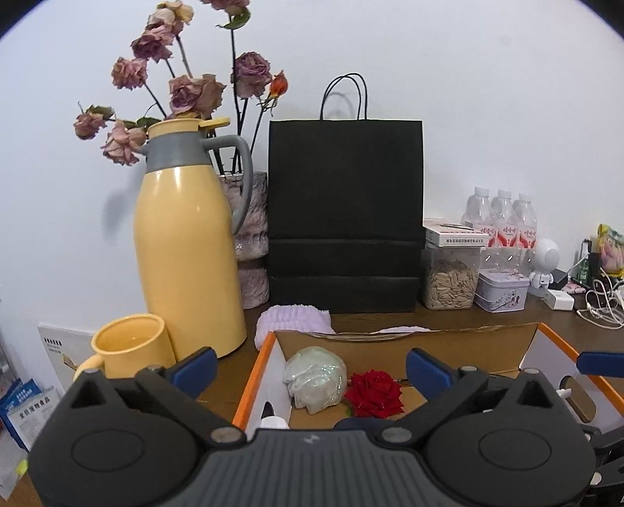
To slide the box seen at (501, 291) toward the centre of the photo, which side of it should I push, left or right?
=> right
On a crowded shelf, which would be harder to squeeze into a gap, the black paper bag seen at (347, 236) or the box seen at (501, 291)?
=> the black paper bag
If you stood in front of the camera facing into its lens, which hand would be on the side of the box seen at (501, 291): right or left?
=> left
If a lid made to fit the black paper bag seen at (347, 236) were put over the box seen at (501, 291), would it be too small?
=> no
